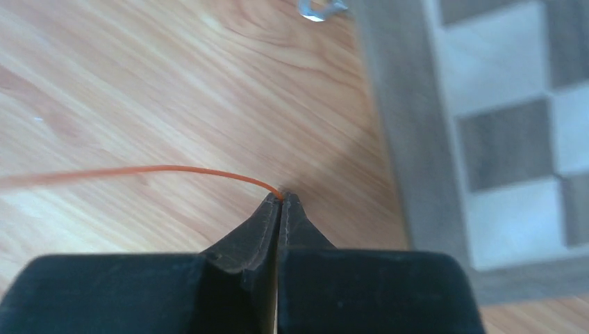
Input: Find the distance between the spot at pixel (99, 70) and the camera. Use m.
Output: About 0.146 m from the camera.
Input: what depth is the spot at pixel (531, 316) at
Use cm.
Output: Looks like 15.3 cm.
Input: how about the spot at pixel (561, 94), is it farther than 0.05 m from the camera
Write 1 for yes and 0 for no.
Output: 1
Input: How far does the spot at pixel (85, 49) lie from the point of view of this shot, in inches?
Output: Depth: 5.7 in.
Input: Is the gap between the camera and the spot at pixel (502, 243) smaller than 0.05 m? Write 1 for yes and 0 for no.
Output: 0
